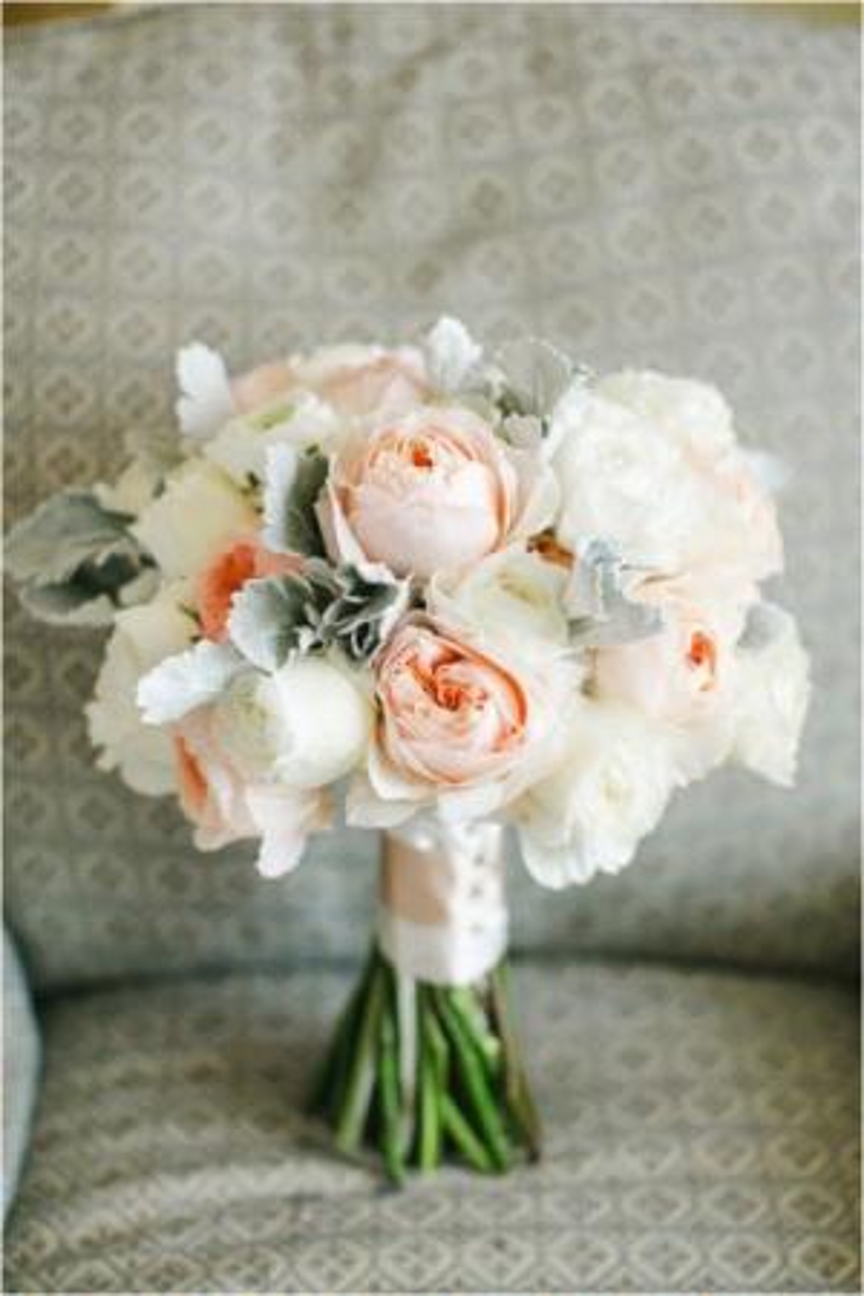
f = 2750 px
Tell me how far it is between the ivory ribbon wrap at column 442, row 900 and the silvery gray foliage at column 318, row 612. 17.6cm
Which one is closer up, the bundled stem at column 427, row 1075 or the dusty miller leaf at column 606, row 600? The dusty miller leaf
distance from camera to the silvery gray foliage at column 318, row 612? 90.2cm
